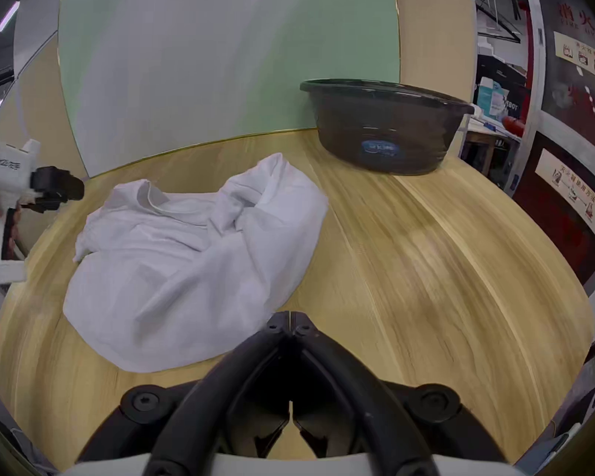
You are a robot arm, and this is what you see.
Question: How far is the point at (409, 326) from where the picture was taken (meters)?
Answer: around 0.158 m

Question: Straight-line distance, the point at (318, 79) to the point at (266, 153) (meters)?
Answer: around 0.249 m

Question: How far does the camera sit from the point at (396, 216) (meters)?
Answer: around 0.263 m

